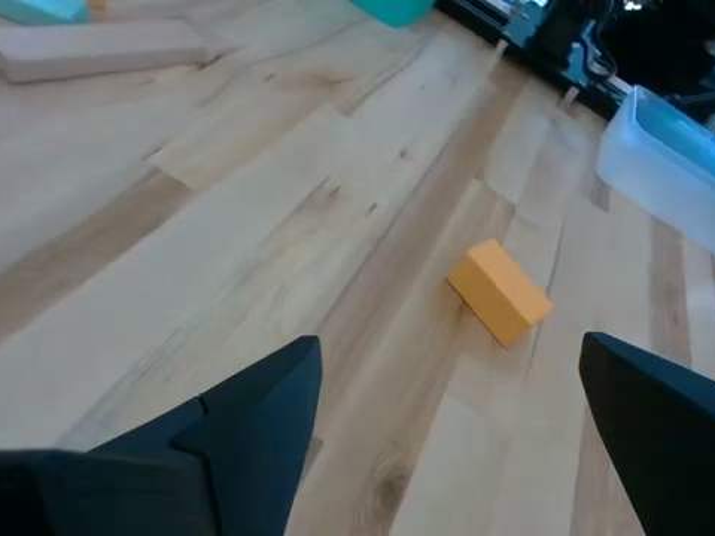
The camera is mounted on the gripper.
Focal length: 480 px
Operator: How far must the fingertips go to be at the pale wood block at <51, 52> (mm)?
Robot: 310 millimeters
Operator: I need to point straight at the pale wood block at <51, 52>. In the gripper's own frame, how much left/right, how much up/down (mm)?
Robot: left by 217 millimeters / up by 81 millimeters
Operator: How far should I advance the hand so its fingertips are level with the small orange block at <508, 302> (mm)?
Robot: 169 millimeters
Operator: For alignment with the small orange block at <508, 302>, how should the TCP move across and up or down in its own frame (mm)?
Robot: right by 51 millimeters / down by 60 millimeters
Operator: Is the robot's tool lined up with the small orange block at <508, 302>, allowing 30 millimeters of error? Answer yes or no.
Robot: no
